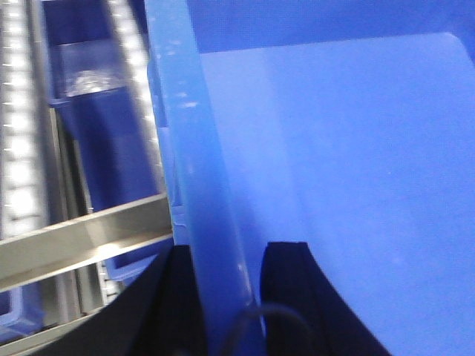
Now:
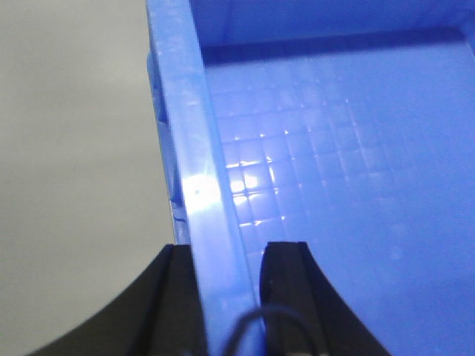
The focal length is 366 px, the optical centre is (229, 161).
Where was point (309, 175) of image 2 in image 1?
[311, 175]
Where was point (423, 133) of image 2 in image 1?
[426, 132]
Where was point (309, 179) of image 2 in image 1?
[310, 180]
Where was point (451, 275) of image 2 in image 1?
[455, 276]
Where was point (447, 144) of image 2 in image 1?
[450, 144]
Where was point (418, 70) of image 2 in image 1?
[420, 69]
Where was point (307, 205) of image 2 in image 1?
[309, 206]
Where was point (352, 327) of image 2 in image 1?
on the gripper
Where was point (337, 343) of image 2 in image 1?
on the gripper
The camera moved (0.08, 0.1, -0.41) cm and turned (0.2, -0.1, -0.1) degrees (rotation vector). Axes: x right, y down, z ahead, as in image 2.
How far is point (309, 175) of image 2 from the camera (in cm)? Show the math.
Same point in image 1: (311, 175)
Lens distortion: small
Without the rotation = (311, 175) rotated by (-0.2, 0.1, 0.1) degrees = (312, 176)
Parallax in x = 312 - 309 = 3 px, too small to triangulate
Depth by eye ≈ 29.9 cm
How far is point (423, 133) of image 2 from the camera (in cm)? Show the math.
Same point in image 1: (426, 132)
Lens distortion: small
Without the rotation = (426, 132) rotated by (-0.2, 0.1, 0.1) degrees = (427, 134)
Parallax in x = 427 - 423 = 4 px, too small to triangulate
Depth by eye ≈ 32.9 cm
